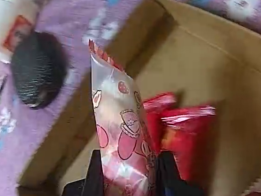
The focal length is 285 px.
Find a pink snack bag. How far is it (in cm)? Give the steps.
Location: (121, 135)
Edge pixels: (101, 162), (152, 156)
Apparent span = √((152 − 101)² + (162 − 156)²) = 51 px
Real span ≈ 1.9 cm
Distance from the camera = focal length × real span / apparent span = 285 × 1.9 / 51 = 10.6 cm
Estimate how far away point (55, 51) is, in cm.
34.1
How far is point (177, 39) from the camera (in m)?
0.220
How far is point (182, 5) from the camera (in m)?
0.178
